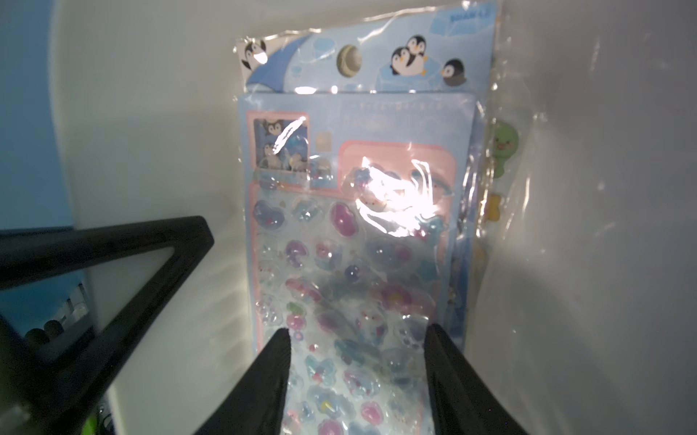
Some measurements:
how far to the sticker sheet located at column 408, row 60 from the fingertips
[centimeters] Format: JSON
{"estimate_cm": 9.7}
